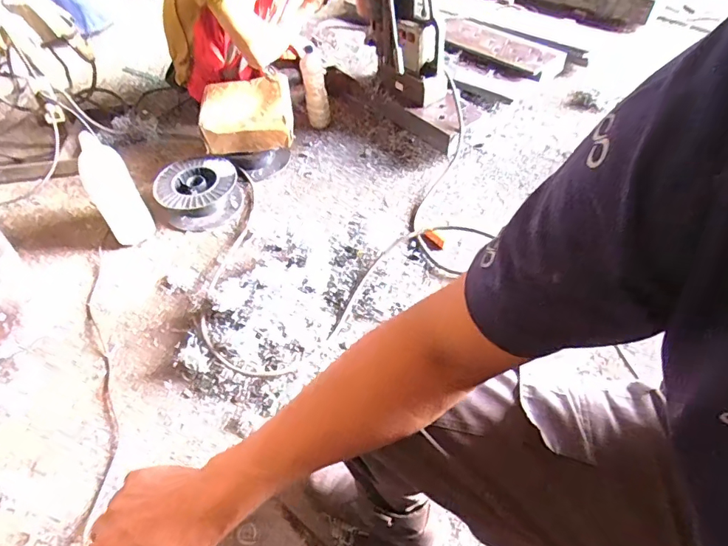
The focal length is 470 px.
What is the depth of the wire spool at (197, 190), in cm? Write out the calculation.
Edges: (152, 194), (244, 194)
Real span ≈ 30.7 cm
Span in the image = 244 - 152 = 92 px
Distance from the camera = focal length * real span / span in the image = 470 * 30.7 / 92 = 156.8 cm
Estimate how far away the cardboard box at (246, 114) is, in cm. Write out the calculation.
Edges: (198, 117), (294, 117)
Real span ≈ 32.9 cm
Span in the image = 294 - 198 = 96 px
Distance from the camera = focal length * real span / span in the image = 470 * 32.9 / 96 = 161.1 cm
